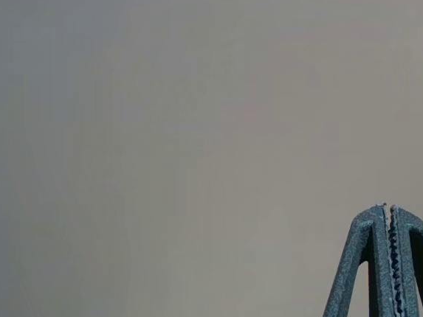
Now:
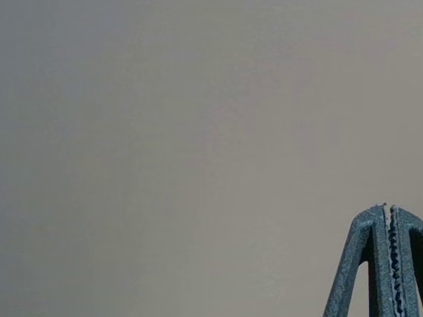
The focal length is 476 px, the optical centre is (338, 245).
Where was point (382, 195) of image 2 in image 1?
[381, 196]
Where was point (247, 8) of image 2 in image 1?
[246, 10]
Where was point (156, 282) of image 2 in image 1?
[155, 284]
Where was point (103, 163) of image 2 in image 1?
[102, 165]
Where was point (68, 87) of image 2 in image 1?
[67, 89]
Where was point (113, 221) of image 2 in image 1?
[112, 223]
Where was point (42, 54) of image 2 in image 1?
[41, 56]
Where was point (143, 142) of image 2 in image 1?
[142, 144]
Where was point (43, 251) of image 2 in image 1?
[42, 252]
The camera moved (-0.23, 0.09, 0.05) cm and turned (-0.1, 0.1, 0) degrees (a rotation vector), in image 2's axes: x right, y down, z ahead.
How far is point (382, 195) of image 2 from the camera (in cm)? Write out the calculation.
In image 1: (381, 196)
Lens distortion: small
Without the rotation = (381, 196) rotated by (0.1, -0.1, 0) degrees = (380, 195)
Shift in x = 380 - 382 = -2 px, too small to triangulate
Depth by eye: about 70.6 cm
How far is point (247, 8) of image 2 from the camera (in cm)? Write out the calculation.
In image 1: (246, 10)
Lens distortion: small
Without the rotation = (246, 10) rotated by (0.1, -0.1, 0) degrees = (245, 9)
Shift in x = 245 - 247 = -2 px, too small to triangulate
Depth by eye: about 52.4 cm
